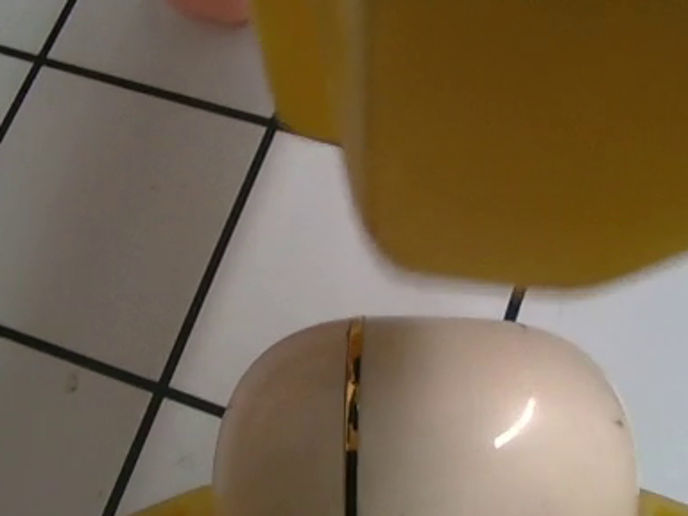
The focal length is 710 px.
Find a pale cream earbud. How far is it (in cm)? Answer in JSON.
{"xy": [427, 490], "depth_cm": 6.4}
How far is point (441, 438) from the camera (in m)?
0.065
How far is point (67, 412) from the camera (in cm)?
23.1
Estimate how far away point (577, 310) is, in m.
0.224
